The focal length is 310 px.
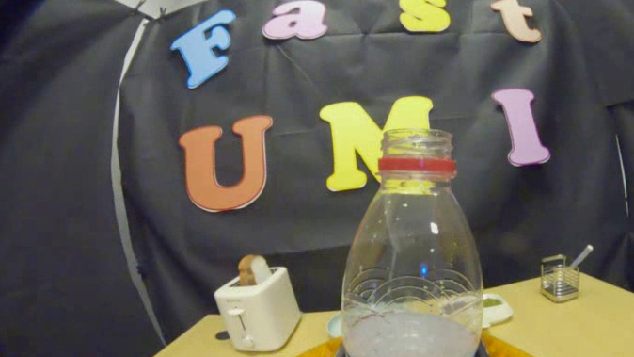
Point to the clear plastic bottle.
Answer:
(412, 313)

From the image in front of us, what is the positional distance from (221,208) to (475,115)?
846mm

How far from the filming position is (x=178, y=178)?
0.94 m

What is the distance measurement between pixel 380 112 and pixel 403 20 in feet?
1.45

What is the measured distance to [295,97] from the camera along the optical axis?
94.0cm

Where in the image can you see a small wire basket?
[560,279]

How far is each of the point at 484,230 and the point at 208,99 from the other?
1012 millimetres

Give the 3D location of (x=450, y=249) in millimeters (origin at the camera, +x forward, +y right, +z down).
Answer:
(96, 45, 28)

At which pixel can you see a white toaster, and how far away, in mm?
(258, 308), 546 mm

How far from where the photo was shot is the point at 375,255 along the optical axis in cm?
10.3

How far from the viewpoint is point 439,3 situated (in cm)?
94.8

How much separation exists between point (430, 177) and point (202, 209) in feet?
2.98

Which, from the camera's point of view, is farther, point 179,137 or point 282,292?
point 179,137

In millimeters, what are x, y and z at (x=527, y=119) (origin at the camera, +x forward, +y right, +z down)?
(835, 669, -256)

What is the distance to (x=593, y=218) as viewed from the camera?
0.74 m

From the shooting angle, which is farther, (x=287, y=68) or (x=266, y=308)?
(x=287, y=68)

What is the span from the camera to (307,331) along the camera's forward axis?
620 millimetres

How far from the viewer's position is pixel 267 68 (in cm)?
96.8

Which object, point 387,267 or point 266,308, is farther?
point 266,308

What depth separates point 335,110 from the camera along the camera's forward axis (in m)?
0.92
